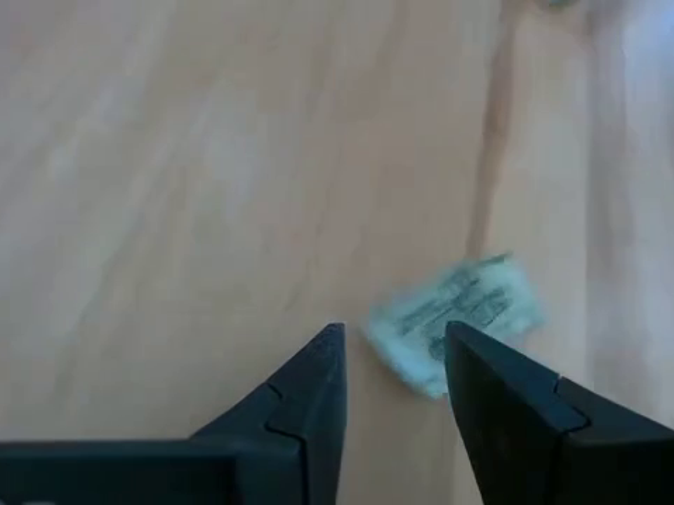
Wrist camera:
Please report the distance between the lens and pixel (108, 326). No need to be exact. Pixel (108, 326) is at a depth of 11 cm.
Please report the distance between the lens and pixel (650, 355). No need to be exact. Pixel (650, 355) is at a depth of 15 cm.
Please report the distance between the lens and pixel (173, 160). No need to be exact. Pixel (173, 160) is at a depth of 13 cm.
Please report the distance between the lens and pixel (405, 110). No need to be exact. Pixel (405, 110) is at a depth of 17 cm.
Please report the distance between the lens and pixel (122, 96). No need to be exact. Pixel (122, 96) is at a depth of 13 cm.
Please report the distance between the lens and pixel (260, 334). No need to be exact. Pixel (260, 334) is at a depth of 12 cm.
